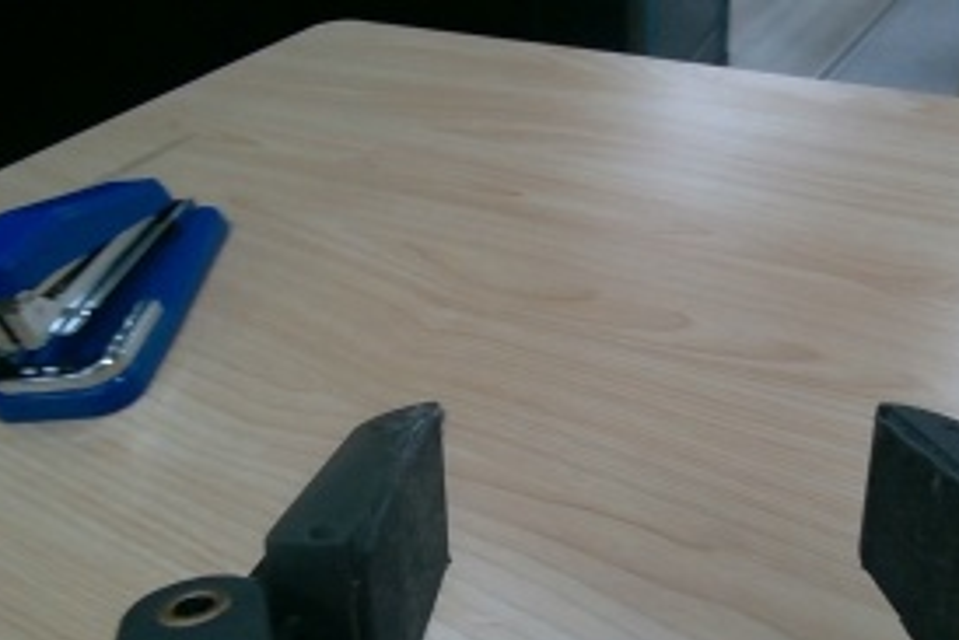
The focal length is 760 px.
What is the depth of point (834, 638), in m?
0.196
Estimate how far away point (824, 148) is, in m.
0.388
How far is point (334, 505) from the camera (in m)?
0.073
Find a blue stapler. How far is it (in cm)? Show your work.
Location: (82, 271)
Endpoints: (63, 197), (130, 399)
Size in the image = √((130 - 63)² + (399 - 197)²) = 213 px
Physical size ≈ 7.8 cm
Distance = focal length × physical size / size in the image = 760 × 7.8 / 213 = 27.8 cm
